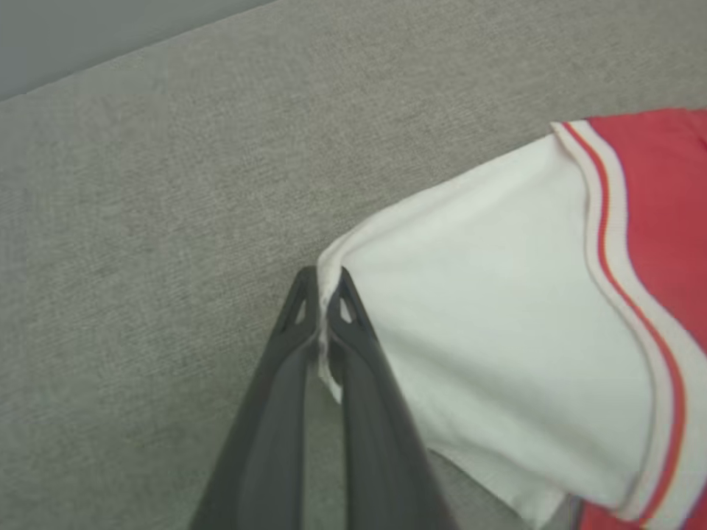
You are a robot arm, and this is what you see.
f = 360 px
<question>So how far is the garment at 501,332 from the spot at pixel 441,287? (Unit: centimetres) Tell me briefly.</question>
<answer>About 2.4 cm apart.</answer>
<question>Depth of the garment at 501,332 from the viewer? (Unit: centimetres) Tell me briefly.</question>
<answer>12.8 cm or so.</answer>
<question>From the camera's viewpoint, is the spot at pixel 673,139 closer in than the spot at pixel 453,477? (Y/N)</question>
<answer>N</answer>
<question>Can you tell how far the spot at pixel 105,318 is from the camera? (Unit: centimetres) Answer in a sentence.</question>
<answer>The camera is 12.5 cm from the spot at pixel 105,318.</answer>
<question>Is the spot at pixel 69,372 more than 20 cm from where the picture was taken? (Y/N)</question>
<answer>N</answer>
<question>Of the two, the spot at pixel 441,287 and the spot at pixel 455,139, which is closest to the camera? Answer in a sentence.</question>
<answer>The closer one is the spot at pixel 441,287.</answer>
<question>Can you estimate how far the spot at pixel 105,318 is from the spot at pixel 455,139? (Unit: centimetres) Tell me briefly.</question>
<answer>About 15.8 cm apart.</answer>
